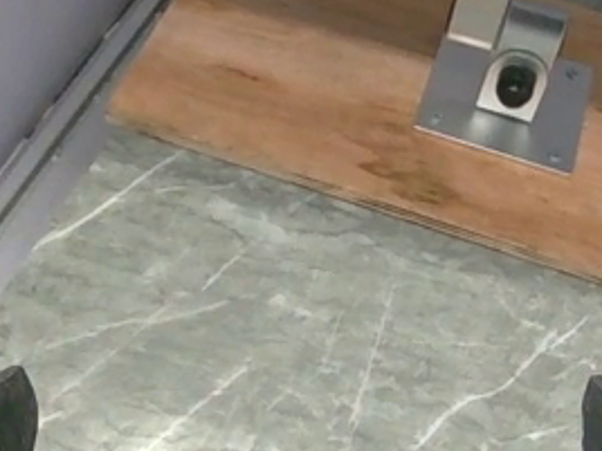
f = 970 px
Point column 564, row 52 lies at roughly 642mm from the camera.
Measured from the camera, point column 405, row 382 is 494mm away.
Point column 135, row 126 lies at roughly 573mm from the camera.
The actual distance between point column 564, row 52 and point column 52, row 43 is close to 327mm.
Between point column 405, row 382 and point column 135, row 126, the distance is 218mm.
Point column 524, row 234 has a depth from the camera of 547mm.
The distance from the camera to point column 230, row 200 is 555mm.
The actual distance between point column 167, row 185 and point column 230, row 200 is close to 37mm.
